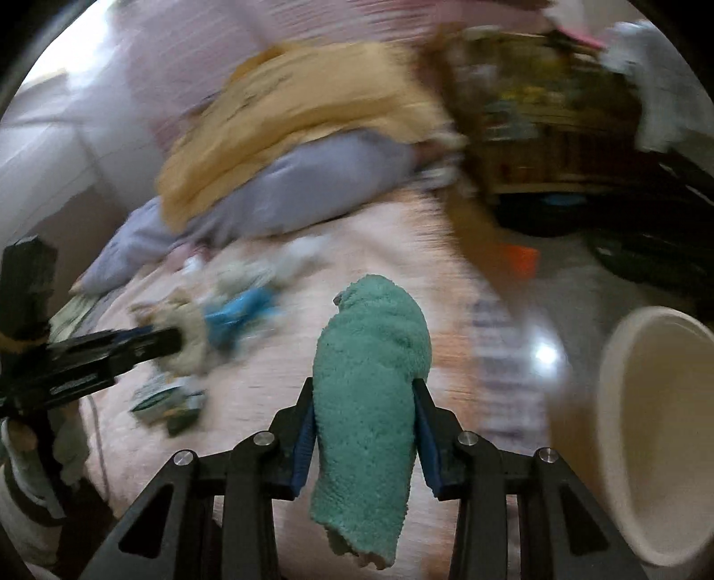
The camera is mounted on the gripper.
**Question:** From where the camera sits, does the tiled floor @ (549, 339) lie nearer than the green fuzzy cloth @ (371, 379)? (yes/no)
**Answer:** no

**Question:** I want to know how far pixel (533, 446) is from the camera. Answer in centimeters. Digits only.
**Answer:** 13.6

**Question:** From the camera's point of view, how much farther is pixel (380, 292) than pixel (401, 469)? Answer in centimeters. Digits only.
**Answer:** 4.1

**Question:** Pixel (313, 420) or pixel (281, 363): which one is farther away from the camera?
**Answer:** pixel (281, 363)

